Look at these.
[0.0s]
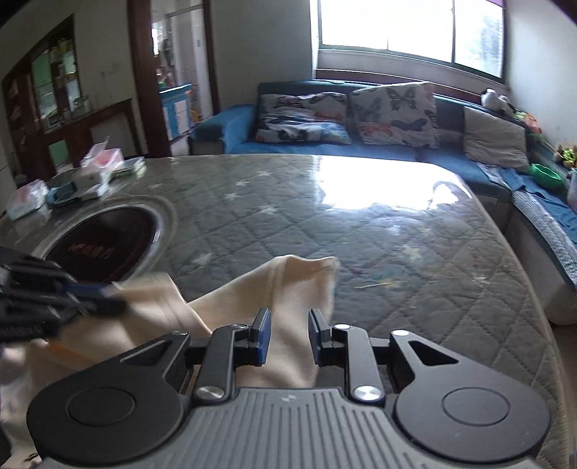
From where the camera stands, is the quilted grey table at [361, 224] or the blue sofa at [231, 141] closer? The quilted grey table.
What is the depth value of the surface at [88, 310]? Around 0.20 metres.
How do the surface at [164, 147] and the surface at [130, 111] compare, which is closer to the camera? The surface at [130, 111].
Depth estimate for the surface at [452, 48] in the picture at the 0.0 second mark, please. Around 1.71 metres.
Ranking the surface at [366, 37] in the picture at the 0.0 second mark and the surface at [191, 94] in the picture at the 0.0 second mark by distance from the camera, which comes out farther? The surface at [191, 94] in the picture at the 0.0 second mark.
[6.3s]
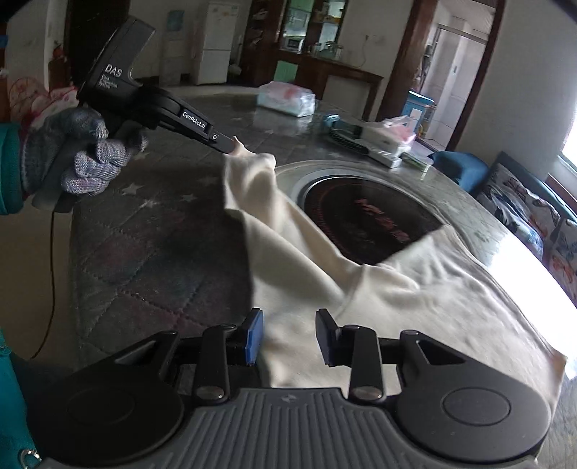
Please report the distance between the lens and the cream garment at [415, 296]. Around 0.23 metres.
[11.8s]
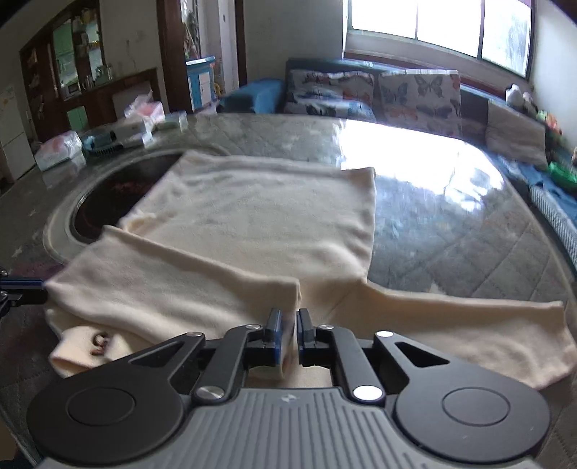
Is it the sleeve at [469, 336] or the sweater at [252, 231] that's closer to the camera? The sleeve.
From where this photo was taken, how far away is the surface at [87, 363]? Around 0.13 metres.
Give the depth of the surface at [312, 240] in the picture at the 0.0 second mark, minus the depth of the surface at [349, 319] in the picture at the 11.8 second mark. 0.14 metres.
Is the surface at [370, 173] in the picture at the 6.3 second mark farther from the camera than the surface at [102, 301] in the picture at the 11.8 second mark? Yep.
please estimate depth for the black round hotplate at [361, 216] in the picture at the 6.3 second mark Around 0.32 metres.
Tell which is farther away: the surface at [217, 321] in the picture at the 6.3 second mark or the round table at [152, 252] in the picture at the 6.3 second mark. The round table at [152, 252] in the picture at the 6.3 second mark.
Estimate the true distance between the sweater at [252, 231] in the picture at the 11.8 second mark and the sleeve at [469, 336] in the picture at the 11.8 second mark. Around 0.21 metres.
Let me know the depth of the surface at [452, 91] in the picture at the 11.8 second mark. Around 1.35 metres.
